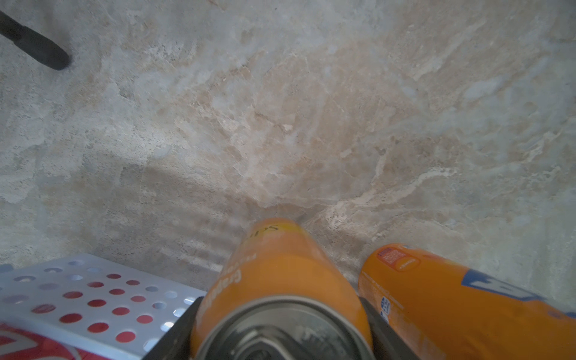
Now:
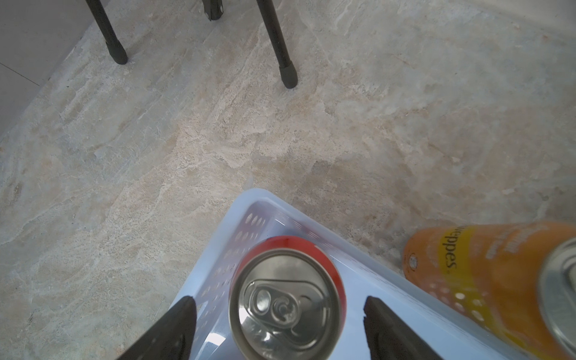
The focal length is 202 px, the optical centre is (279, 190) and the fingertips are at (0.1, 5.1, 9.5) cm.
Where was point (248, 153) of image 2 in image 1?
[29, 178]
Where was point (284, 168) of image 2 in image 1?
[84, 187]
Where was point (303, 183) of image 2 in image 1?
[113, 200]
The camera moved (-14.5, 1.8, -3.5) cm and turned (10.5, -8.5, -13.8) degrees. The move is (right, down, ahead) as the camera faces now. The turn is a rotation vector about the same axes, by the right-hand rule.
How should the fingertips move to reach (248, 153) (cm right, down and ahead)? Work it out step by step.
In image 1: (29, 178)
Lens distortion: small
Corrected for the turn = (29, 178) rotated by (-10.5, 8.5, 13.8) degrees = (101, 167)
Shift in x = 101 - 248 = -147 px
Pixels from centre = 101 - 279 = -178 px
Depth = (focal length × move right - pixels from centre × move ahead) / shift = (202 × (-14.5) - (-178) × (-3.5)) / (-147) = (-2929 - 623) / (-147) = -3552 / (-147) = 24.2 cm
Right of the camera ≈ -3.7 cm
Down from the camera ≈ -4.1 cm
Offset = (right, down, depth) - fingertips = (-3.7, -4.1, 24.2) - (0.1, 5.1, 9.5) = (-3.8, -9.2, 14.7) cm
Is that point where the fingertips would close? no
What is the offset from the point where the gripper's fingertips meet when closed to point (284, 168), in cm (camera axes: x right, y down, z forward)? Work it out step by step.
In image 1: (84, 187)
Lens distortion: small
Corrected for the turn = (84, 187) rotated by (-10.5, 8.5, 13.8) degrees = (137, 184)
Shift in x = 137 - 284 = -147 px
Pixels from centre = 137 - 279 = -142 px
Depth = (focal length × move right - pixels from centre × move ahead) / shift = (202 × (-14.5) - (-142) × (-3.5)) / (-147) = (-2929 - 497) / (-147) = -3426 / (-147) = 23.3 cm
Right of the camera ≈ 0.7 cm
Down from the camera ≈ -2.4 cm
Offset = (right, down, depth) - fingertips = (0.7, -2.4, 23.3) - (0.1, 5.1, 9.5) = (0.6, -7.5, 13.8) cm
Is that point where the fingertips would close? no
